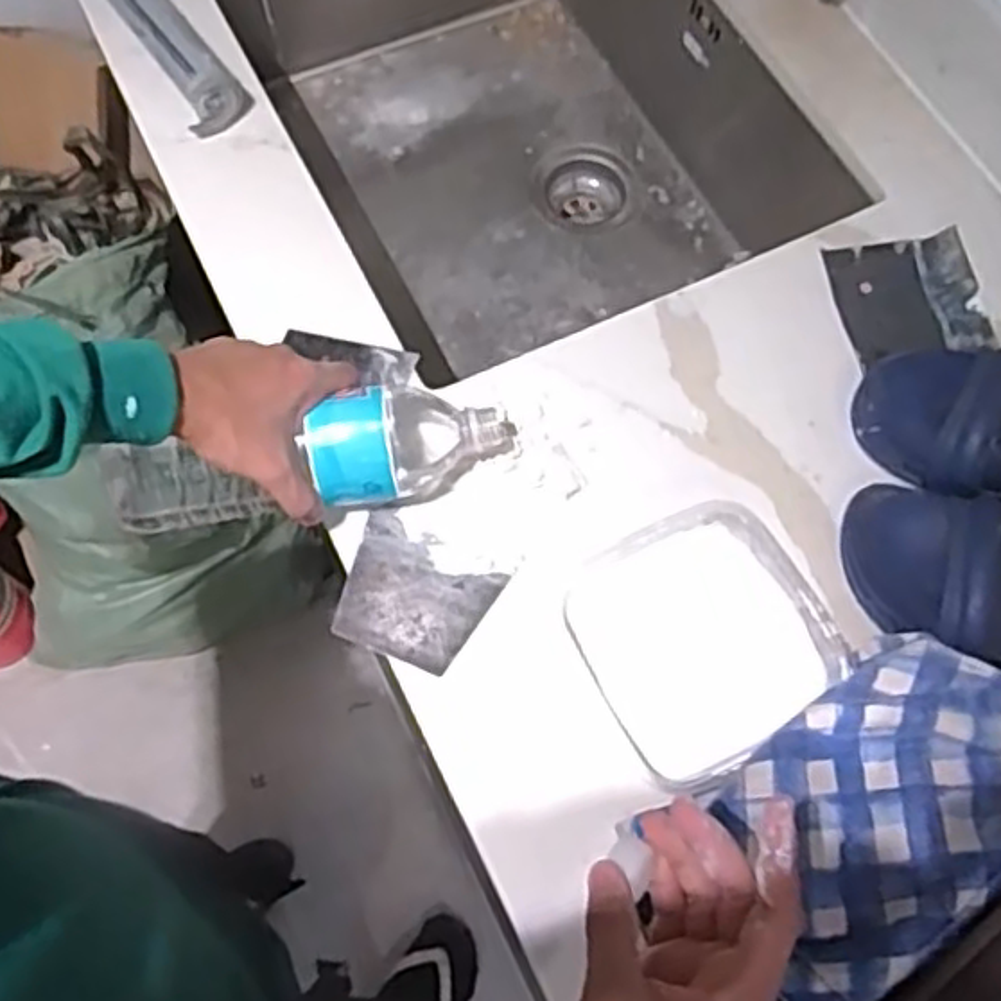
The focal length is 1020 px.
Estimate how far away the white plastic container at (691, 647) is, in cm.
64.8
